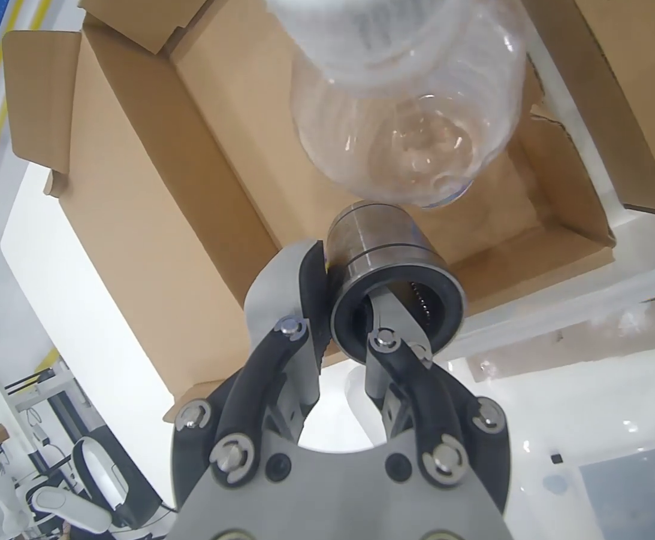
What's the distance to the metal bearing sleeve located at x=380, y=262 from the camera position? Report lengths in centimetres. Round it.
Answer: It's roughly 11 centimetres from the lens.
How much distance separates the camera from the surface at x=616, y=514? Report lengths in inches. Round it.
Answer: About 8 inches from the camera.
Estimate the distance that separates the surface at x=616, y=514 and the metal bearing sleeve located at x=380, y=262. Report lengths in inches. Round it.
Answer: The distance is about 13 inches.
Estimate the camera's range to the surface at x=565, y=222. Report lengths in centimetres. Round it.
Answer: Looks like 16 centimetres.
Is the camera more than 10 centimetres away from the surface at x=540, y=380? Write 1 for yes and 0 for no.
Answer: 1
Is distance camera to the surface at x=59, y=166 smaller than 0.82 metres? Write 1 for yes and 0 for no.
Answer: 1
